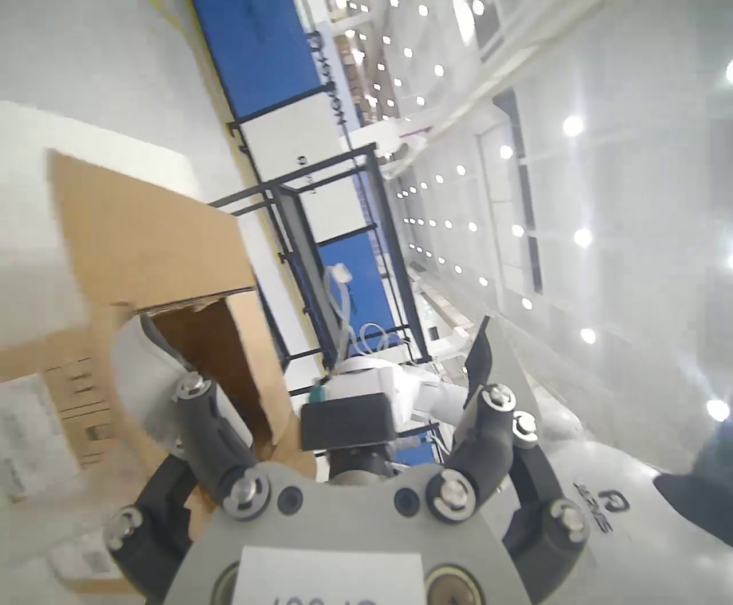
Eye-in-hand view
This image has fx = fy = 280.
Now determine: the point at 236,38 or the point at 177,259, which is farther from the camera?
The point at 236,38

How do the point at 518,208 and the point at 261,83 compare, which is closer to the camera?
The point at 261,83

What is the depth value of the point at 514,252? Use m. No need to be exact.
5.3 metres

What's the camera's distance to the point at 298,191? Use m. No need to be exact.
1.2 metres

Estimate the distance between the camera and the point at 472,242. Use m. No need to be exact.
6.2 metres

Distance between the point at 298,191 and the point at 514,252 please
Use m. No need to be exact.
5.5 metres

